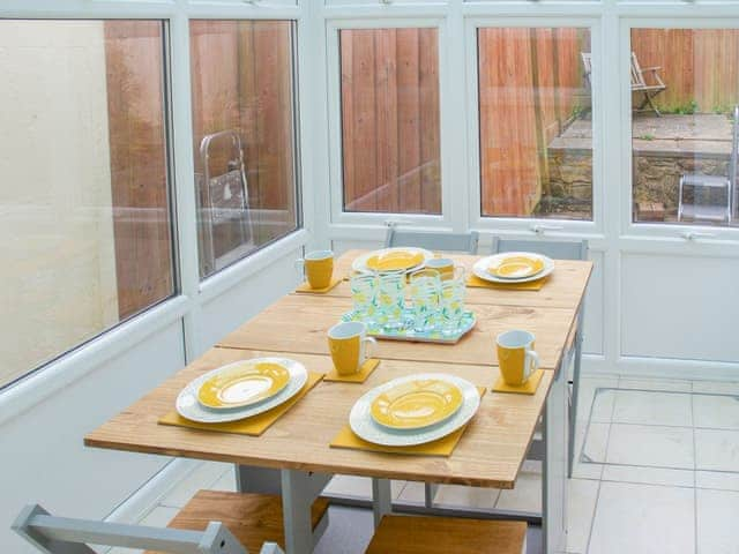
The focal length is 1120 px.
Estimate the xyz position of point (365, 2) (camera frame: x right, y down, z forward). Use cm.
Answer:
(-2, -123, 500)

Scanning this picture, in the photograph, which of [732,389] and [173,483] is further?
[732,389]

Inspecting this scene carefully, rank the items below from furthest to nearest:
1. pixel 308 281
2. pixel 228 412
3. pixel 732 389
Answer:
1. pixel 732 389
2. pixel 308 281
3. pixel 228 412

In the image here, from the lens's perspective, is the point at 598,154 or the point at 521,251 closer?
the point at 521,251

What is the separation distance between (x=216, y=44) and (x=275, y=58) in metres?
0.57

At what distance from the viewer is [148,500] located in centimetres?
382

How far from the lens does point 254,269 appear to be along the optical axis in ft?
15.1

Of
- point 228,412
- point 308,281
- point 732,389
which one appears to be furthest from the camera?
point 732,389

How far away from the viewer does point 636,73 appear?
473 cm

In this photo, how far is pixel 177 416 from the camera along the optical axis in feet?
8.31

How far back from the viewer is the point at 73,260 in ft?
11.4

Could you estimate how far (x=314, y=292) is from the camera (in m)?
3.47

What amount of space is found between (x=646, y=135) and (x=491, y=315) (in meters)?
1.94

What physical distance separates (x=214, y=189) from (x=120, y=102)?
755 millimetres

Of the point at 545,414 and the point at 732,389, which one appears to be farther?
the point at 732,389

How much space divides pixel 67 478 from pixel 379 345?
1120 millimetres

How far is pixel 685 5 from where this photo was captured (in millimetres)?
4551

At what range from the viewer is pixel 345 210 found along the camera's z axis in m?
5.27

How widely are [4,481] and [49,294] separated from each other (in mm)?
579

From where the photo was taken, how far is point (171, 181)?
3986 millimetres

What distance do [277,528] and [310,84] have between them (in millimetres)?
2832

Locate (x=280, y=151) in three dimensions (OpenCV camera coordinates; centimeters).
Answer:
(-40, -56, 498)

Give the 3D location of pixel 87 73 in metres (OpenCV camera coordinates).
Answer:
(-0.89, -0.64, 3.51)
